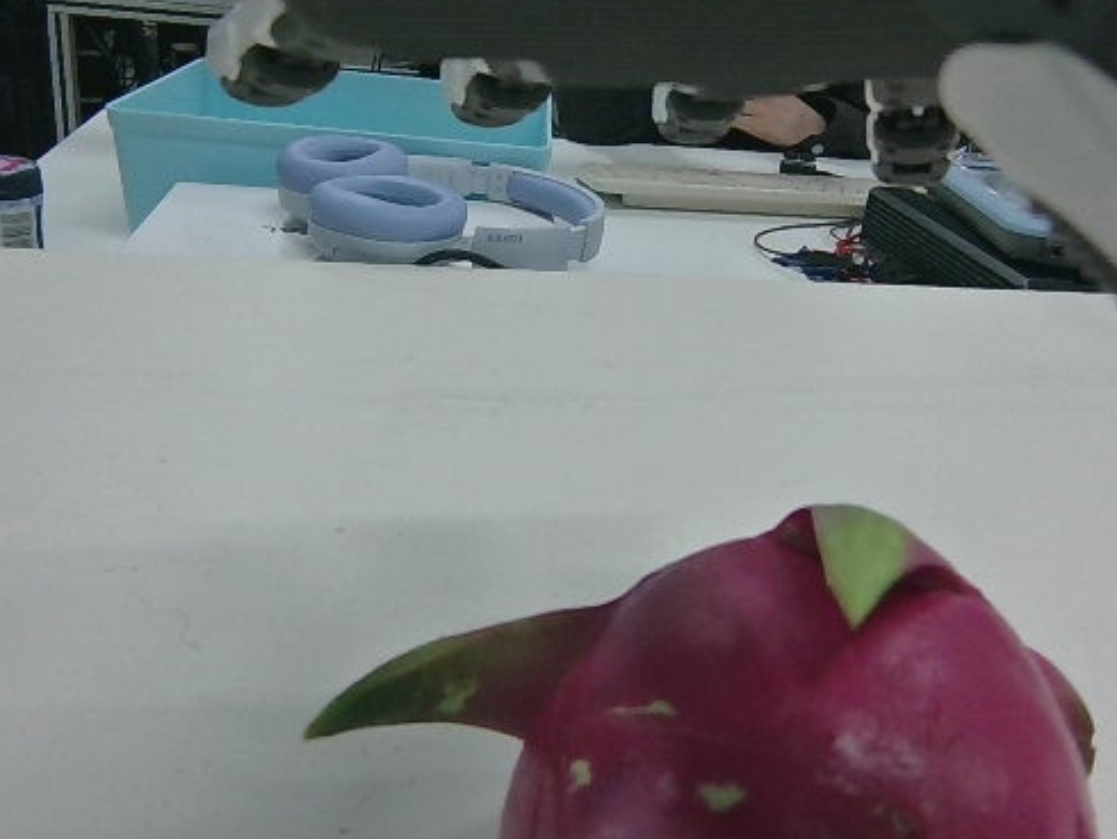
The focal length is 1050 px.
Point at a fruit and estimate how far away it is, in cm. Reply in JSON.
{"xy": [778, 723], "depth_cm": 14.7}
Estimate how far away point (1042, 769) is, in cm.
14.8
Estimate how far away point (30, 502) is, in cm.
34.5
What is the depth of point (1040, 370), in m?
0.535
